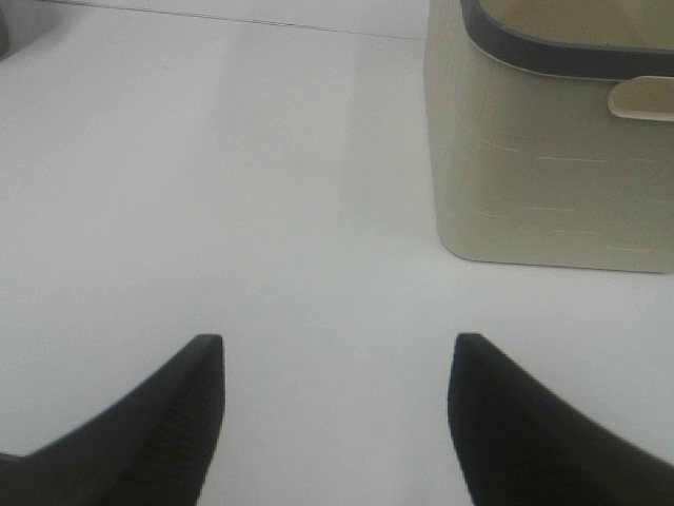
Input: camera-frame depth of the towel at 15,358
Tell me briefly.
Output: No towel in view, so I can't say.
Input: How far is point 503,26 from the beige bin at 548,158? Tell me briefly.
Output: Roughly 3.7 inches in a straight line.
